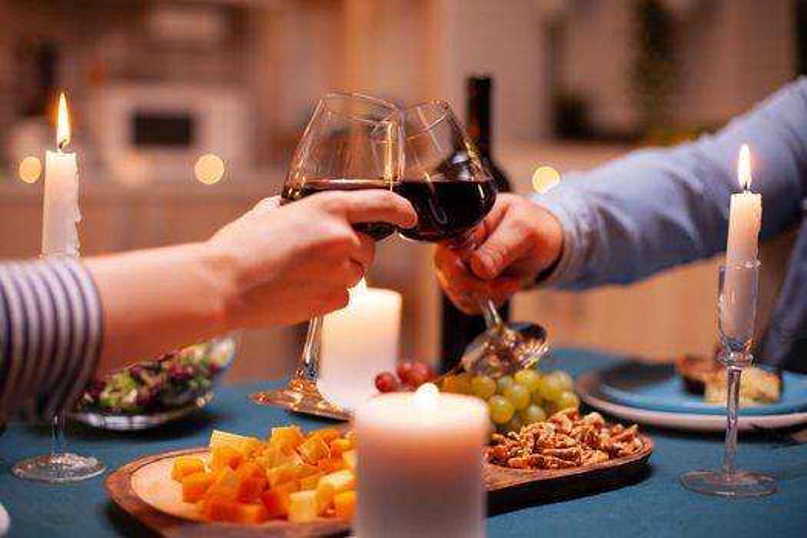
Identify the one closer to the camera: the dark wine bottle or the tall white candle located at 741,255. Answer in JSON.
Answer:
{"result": "tall white candle"}
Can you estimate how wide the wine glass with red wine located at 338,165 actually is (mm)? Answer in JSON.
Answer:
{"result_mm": 82}
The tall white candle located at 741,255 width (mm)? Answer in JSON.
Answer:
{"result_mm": 21}
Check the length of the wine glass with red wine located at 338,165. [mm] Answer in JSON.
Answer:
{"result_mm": 228}
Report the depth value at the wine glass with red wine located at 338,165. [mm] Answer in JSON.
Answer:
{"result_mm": 1130}
